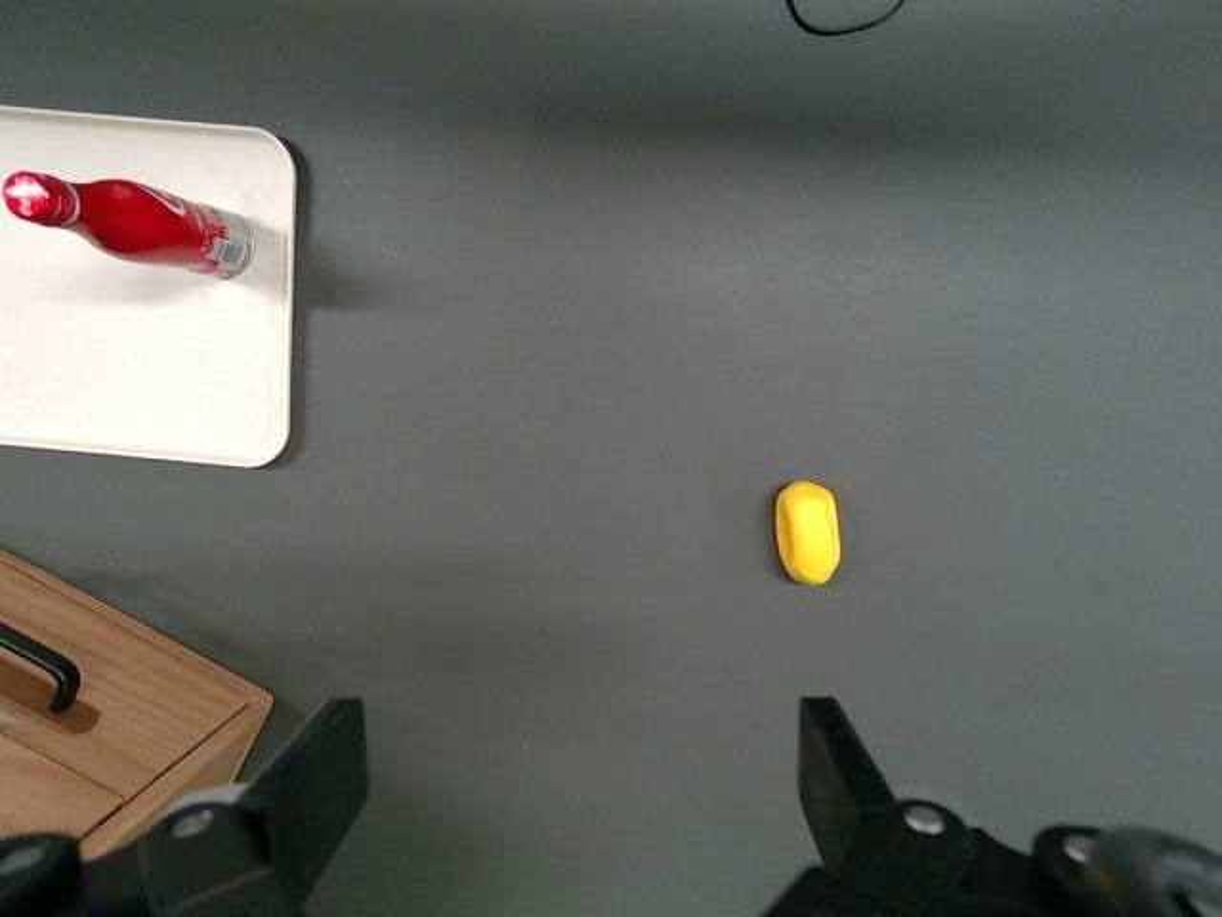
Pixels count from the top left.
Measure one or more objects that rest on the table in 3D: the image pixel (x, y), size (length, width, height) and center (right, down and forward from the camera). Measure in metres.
- yellow plastic object: [806, 522], [0.074, 0.044, 0.047], [0.153, 0.056, 0.581] m

